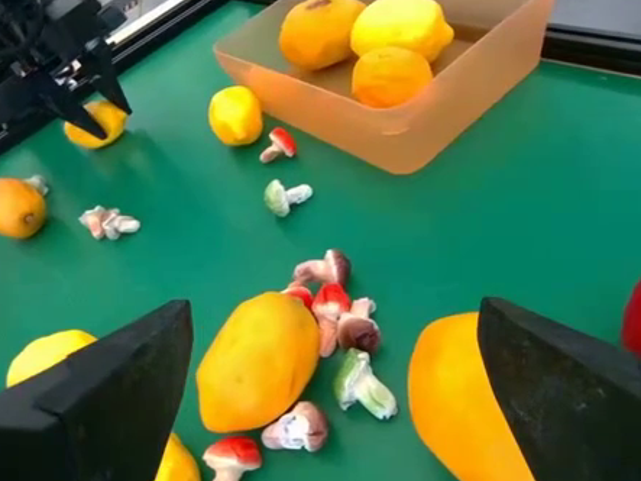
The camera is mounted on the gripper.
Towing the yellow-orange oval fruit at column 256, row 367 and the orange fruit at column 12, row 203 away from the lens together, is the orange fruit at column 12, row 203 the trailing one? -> No.
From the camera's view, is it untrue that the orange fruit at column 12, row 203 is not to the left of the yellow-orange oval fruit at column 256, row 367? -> Yes.
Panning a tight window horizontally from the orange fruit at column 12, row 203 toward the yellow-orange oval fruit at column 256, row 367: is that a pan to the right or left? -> Right.
